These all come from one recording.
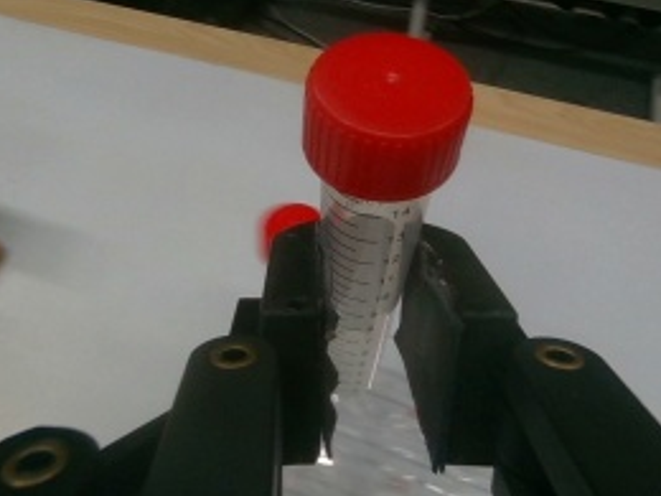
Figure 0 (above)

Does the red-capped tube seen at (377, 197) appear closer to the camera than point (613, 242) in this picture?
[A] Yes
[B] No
A
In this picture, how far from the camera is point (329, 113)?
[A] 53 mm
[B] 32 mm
A
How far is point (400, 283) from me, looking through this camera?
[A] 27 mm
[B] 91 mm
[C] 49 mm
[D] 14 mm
B
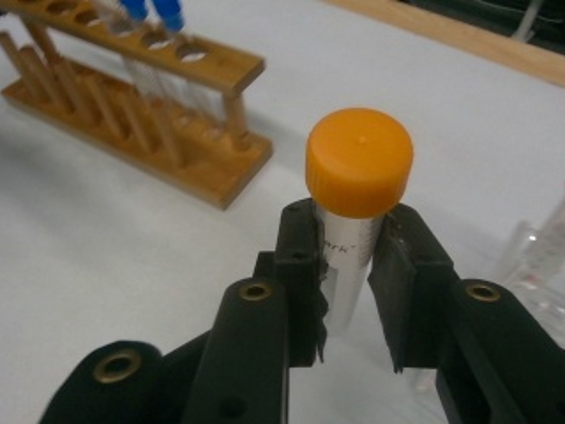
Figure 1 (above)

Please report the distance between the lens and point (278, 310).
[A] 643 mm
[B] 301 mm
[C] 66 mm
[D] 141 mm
C
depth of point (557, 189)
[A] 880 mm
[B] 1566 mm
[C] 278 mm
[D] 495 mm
C
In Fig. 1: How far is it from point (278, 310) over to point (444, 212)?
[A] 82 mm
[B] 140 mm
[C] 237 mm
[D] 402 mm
C
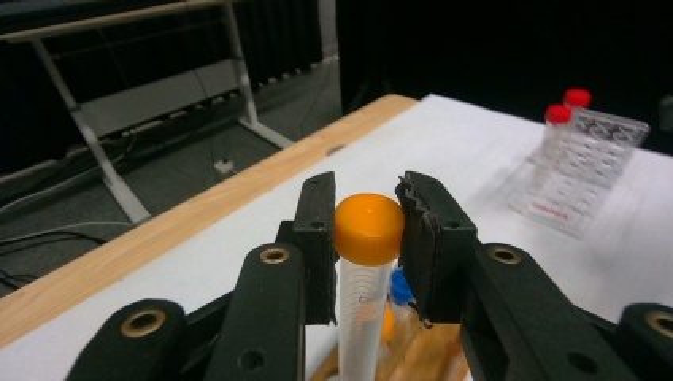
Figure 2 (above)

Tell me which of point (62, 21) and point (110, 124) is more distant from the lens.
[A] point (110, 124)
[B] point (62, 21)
A
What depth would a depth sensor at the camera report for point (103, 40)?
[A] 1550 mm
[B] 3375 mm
A
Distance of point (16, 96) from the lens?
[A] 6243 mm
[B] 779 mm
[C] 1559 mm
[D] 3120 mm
C
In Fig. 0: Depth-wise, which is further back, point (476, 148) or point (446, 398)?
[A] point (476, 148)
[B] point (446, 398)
A
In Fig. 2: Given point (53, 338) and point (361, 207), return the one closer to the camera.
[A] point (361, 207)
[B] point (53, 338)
A
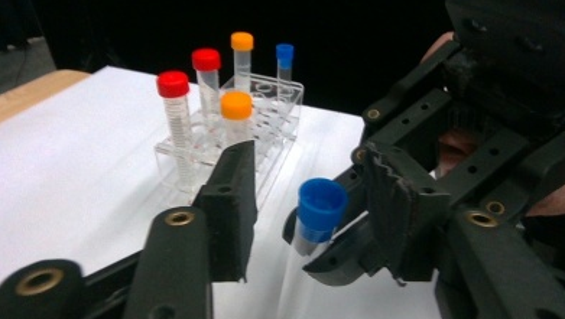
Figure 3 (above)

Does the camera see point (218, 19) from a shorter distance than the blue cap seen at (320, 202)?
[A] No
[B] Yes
A
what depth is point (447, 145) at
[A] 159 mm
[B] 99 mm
A
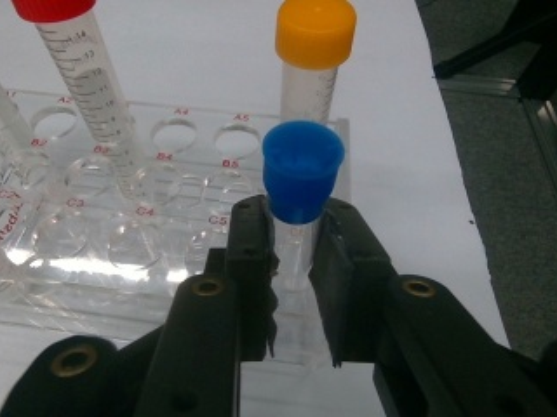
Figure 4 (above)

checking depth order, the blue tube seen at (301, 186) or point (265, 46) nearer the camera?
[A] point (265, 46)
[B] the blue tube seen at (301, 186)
B
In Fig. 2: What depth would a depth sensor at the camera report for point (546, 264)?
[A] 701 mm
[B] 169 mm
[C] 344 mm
C
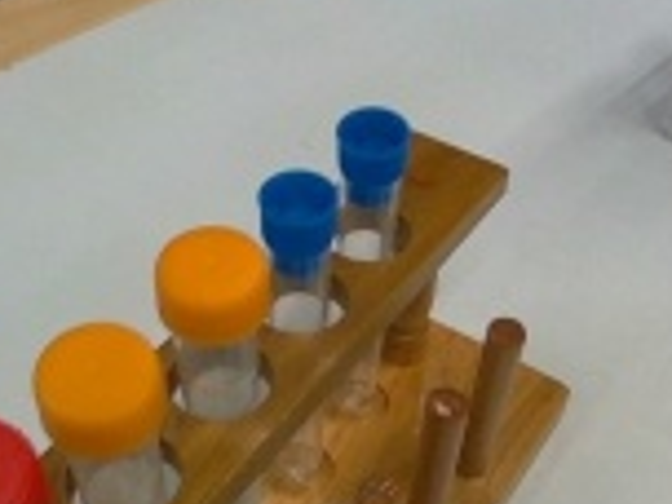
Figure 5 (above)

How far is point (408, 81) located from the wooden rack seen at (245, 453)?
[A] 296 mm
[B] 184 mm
A
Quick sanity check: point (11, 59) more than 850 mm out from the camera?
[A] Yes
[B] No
B
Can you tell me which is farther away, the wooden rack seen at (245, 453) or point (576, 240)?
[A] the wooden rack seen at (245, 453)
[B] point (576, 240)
B
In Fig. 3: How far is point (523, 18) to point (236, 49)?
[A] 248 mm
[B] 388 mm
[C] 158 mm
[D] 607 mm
A
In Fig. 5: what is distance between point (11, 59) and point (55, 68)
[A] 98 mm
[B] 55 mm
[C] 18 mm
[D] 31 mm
B
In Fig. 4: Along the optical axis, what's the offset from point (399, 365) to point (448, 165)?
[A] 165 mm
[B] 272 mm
A
